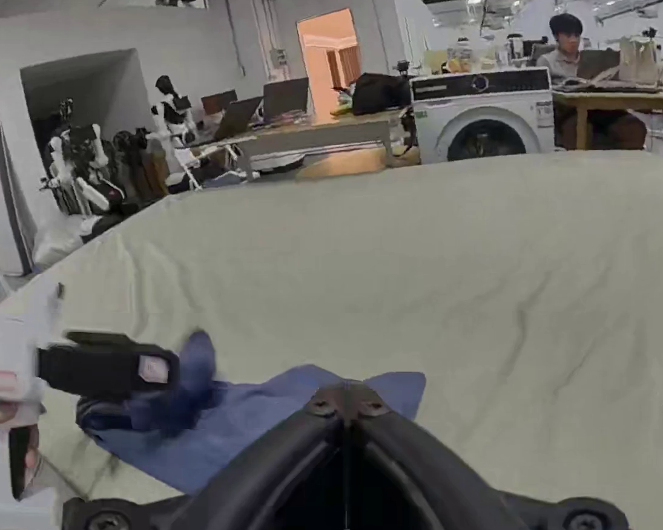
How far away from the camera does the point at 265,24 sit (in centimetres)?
529.9

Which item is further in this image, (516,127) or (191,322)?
(516,127)

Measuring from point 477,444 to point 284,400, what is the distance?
19.2cm

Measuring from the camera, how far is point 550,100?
1.069 metres

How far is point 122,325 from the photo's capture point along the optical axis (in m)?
0.549

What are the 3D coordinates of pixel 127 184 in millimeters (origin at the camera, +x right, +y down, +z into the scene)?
(-3074, -1151, 4494)

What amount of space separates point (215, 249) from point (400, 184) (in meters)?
0.536

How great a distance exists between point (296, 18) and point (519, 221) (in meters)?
6.702

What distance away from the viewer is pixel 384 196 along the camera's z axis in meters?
0.870

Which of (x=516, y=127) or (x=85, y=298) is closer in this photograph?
(x=85, y=298)

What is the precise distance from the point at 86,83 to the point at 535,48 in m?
6.269

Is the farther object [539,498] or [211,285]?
[211,285]

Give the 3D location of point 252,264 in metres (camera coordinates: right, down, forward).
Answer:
(-0.156, -0.001, 0.667)

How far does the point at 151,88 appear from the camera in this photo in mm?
4313

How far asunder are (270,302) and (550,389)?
1.307 ft

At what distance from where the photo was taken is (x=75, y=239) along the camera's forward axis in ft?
9.443

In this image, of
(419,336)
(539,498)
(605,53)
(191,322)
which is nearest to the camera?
(539,498)

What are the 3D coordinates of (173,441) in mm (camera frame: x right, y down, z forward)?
(-162, 185, 304)

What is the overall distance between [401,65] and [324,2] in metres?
4.326

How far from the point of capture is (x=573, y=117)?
1.148 m

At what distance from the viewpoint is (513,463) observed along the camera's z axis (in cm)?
22.8

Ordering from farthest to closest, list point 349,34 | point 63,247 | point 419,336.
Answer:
point 349,34, point 63,247, point 419,336

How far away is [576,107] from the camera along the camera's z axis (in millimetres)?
1069
